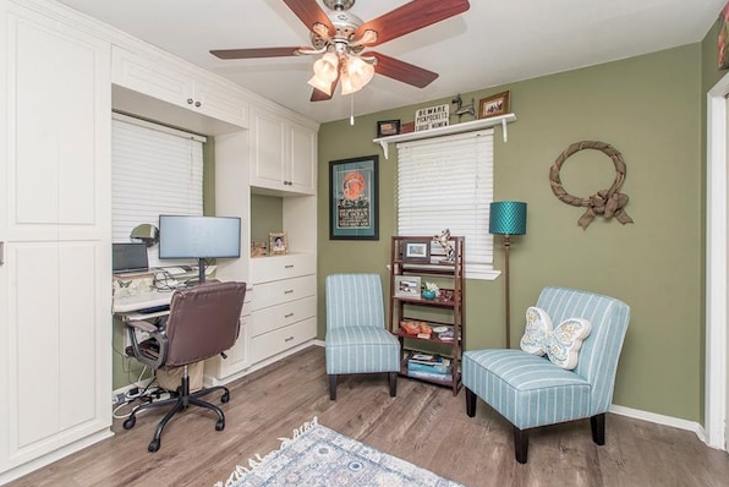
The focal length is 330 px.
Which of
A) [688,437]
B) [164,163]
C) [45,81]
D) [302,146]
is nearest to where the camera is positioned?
[45,81]

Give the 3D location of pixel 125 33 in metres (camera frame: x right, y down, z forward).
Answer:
(-1.49, -1.30, 2.01)

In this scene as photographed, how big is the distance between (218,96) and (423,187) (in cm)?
191

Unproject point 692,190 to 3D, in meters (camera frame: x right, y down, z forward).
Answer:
(2.09, -0.34, 2.20)

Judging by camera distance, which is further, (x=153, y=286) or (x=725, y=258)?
(x=153, y=286)

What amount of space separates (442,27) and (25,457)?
10.7 ft

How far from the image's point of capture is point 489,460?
6.13 feet

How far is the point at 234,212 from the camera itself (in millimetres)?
2907

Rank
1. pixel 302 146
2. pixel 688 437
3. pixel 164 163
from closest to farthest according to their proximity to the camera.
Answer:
pixel 688 437
pixel 164 163
pixel 302 146

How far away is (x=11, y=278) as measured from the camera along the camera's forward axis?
1.61 m

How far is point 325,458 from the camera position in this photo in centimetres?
185

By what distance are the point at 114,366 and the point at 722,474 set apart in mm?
3801

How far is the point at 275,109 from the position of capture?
10.2 ft

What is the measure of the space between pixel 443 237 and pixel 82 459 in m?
2.75

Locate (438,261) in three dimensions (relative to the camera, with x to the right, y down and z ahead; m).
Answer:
(0.63, 0.15, 2.88)

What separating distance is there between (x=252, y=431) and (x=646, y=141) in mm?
3233

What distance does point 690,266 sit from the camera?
7.25ft

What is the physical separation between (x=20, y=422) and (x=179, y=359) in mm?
756

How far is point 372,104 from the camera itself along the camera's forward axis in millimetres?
3157

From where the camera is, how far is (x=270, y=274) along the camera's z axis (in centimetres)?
312

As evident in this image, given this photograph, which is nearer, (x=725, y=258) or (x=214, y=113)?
(x=725, y=258)

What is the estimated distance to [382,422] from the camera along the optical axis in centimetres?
223
